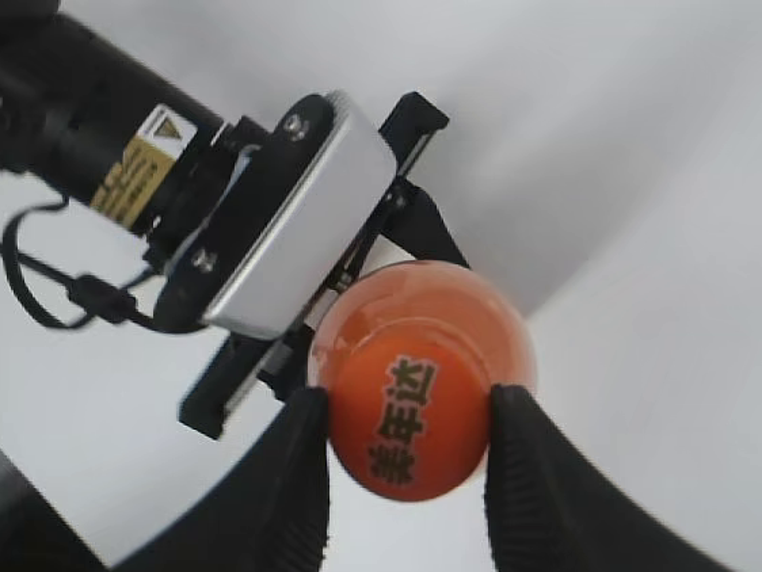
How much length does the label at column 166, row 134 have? 0.043 meters
